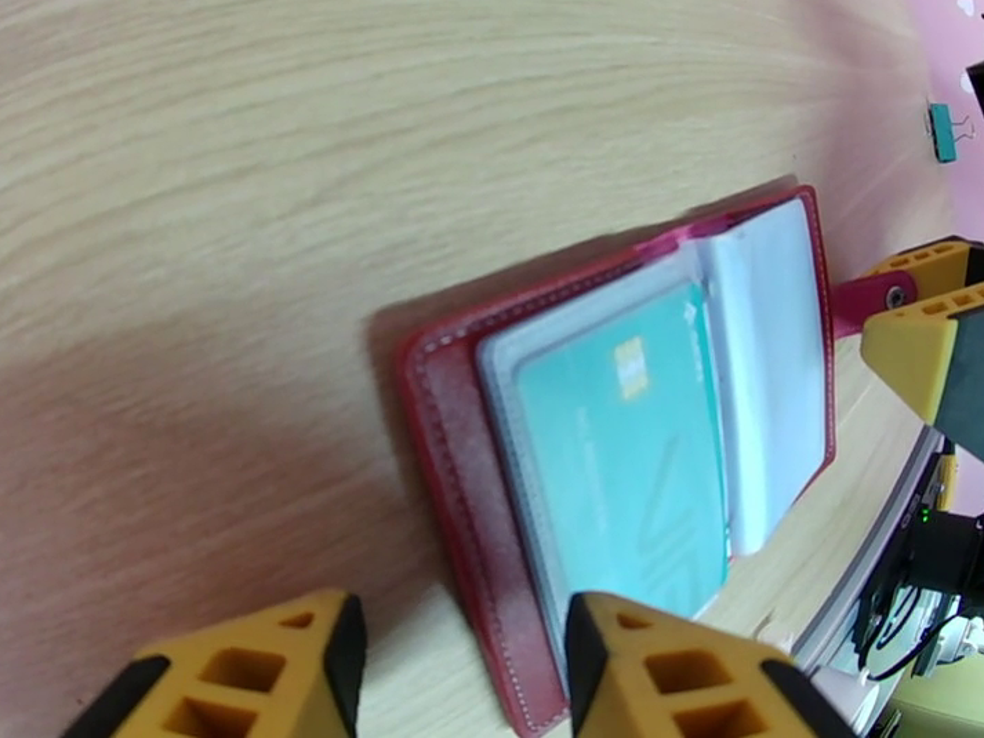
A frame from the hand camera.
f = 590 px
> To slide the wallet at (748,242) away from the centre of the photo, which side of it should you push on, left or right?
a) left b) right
a)
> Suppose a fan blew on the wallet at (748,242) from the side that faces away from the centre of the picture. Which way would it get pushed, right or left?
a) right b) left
b)
